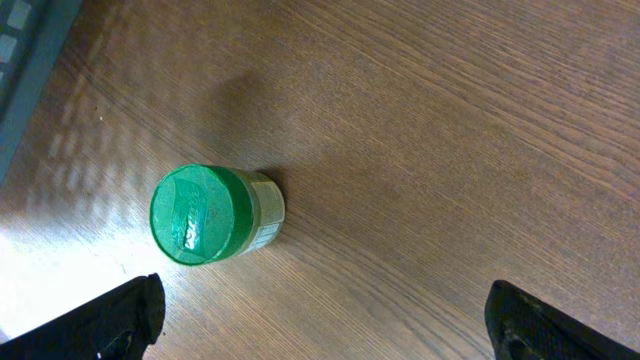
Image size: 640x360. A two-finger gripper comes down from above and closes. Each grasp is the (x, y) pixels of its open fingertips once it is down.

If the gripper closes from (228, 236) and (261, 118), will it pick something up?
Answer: No

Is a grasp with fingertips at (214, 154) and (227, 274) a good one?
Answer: Yes

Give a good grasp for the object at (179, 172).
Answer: [[215, 155], [221, 274]]

